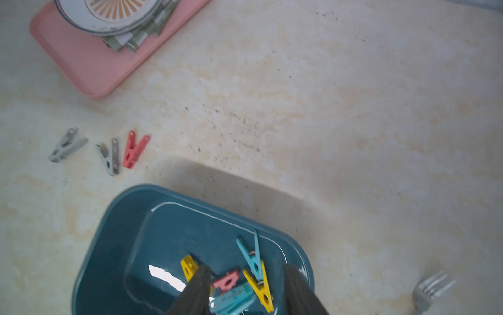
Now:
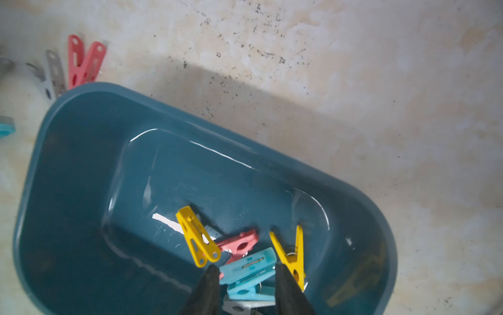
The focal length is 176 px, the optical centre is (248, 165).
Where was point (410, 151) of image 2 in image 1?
[337, 206]
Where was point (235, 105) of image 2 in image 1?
[229, 175]
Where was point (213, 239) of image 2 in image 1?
hidden
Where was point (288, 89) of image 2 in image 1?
[262, 166]
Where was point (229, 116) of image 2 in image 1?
[225, 182]
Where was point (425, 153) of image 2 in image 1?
[346, 207]
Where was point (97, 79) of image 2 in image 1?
[141, 156]
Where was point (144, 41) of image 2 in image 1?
[175, 135]
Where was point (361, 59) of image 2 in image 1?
[303, 151]
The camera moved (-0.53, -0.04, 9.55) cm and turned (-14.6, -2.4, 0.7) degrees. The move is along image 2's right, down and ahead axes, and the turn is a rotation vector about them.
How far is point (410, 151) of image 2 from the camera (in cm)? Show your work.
Same point in image 1: (337, 206)
Lens distortion: small
With the camera's turn undone = (337, 206) rotated by (14.6, 2.4, -0.7) degrees = (344, 160)
Disparity in x = 344 - 410 = -66 px
Pixels from centre = 344 - 248 = 96 px
Depth = (focal length × move right - pixels from centre × move ahead) / disparity = (176 × (-0.53) - 96 × 9.55) / (-66) = (-93.28 - 916.8) / (-66) = -1010.08 / (-66) = 15.3 cm
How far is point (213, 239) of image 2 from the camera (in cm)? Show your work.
Same point in image 1: hidden, so can't triangulate
Estimated depth ≈ 17.8 cm
